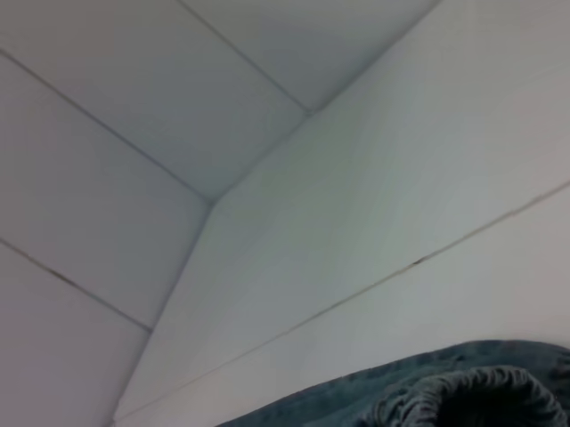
Q1. Give the depth of point x=147, y=144 relative to the camera. In millimetres, please.
A1. 1117

Q2. please estimate depth for point x=26, y=115
In millimetres, please.
A2. 1045

Q3. Tell me which of point x=29, y=69 and point x=502, y=316 sits nearer to the lens.
A3. point x=502, y=316

Q4. I want to know how far point x=533, y=116 is from point x=235, y=42. In millimetres, please.
A4. 577

Q5. Please verify whether the lens is less than 900 mm from point x=533, y=116. True or false?
A5. True

